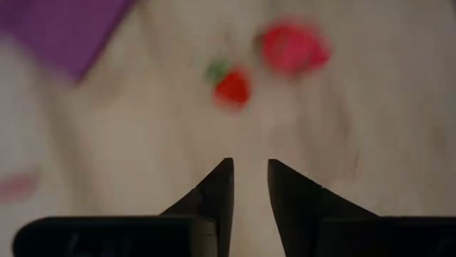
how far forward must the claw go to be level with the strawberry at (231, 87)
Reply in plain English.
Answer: Still 5.2 in.
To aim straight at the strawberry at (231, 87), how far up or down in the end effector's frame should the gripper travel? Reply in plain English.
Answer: Looks like 0.7 in up.
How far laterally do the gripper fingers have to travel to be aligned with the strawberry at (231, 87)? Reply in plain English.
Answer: Just about 0.3 in left.
